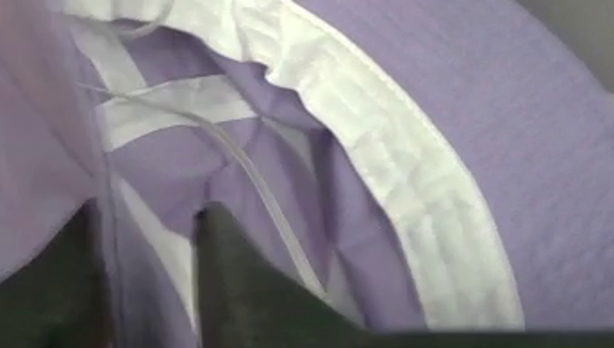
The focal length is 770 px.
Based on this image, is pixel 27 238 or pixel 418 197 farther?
pixel 418 197

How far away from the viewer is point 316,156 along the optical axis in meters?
0.258

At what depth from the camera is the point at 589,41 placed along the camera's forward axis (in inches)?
13.71

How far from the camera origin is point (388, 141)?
0.253m

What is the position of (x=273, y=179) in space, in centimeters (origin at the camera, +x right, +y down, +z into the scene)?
(-1.1, 0.2, 25.2)

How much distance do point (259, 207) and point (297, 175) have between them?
0.017m

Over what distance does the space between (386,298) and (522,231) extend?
0.147ft

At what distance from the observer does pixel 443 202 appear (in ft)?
0.815

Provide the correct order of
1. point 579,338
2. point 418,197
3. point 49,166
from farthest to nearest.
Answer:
point 418,197
point 49,166
point 579,338

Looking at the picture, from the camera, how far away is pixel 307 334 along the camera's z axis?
0.085 meters

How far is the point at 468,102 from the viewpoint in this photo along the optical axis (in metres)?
0.259

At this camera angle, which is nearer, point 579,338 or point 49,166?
point 579,338

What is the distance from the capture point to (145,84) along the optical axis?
23.7 cm

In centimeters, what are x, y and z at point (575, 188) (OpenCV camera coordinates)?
(7.9, 0.4, 25.0)

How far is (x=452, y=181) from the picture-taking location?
25.0cm

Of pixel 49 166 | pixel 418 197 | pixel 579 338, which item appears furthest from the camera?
pixel 418 197

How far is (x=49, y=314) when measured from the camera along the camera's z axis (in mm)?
86

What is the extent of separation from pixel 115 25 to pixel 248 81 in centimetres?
4.7

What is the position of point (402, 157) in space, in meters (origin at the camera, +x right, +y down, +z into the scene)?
(0.029, -0.005, 0.252)

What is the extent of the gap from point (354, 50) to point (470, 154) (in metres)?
0.048

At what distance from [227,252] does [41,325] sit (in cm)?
3.6

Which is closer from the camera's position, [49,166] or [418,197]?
[49,166]

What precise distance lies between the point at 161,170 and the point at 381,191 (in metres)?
0.068
